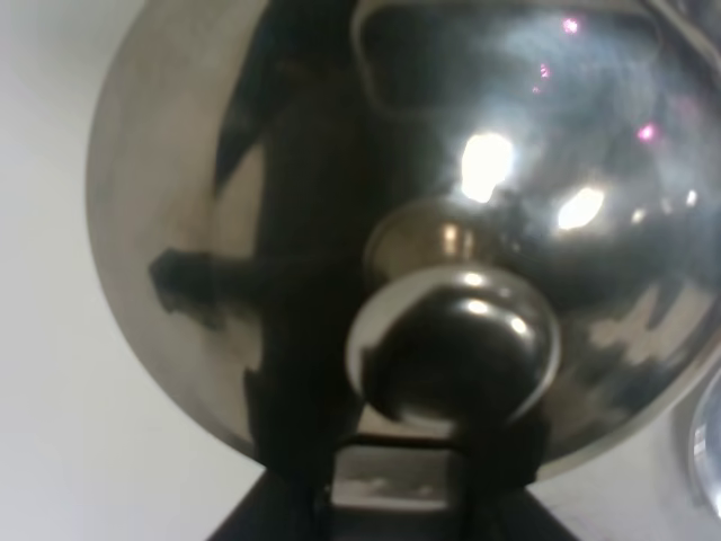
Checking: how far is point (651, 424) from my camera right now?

228 mm.

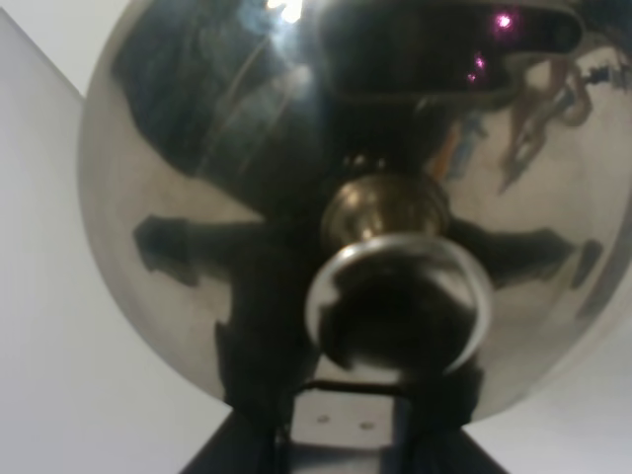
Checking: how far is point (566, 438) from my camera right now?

251 mm.

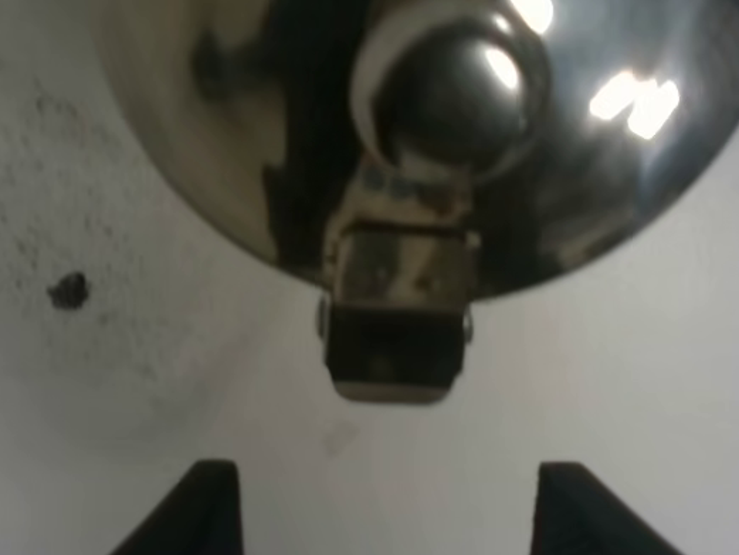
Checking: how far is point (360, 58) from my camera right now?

76 mm.

